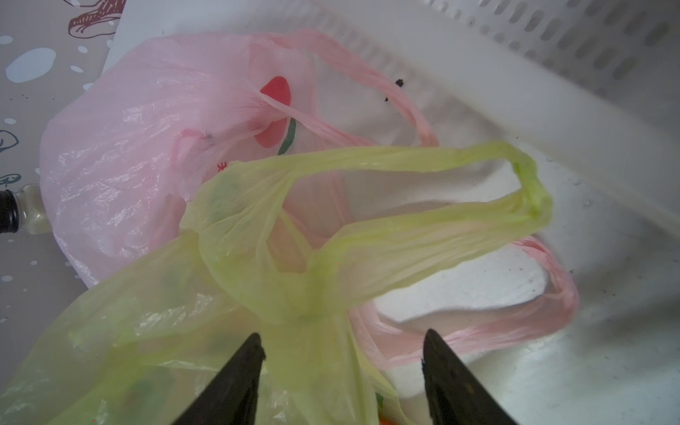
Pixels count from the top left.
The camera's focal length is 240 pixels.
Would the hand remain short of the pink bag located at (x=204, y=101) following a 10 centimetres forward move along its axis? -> yes
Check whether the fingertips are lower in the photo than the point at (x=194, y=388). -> no
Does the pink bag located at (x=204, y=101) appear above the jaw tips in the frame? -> yes
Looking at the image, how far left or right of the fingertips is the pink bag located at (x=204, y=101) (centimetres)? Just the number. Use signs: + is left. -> 12.1
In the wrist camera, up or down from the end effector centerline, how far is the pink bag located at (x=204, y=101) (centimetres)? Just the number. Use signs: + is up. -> 7.1
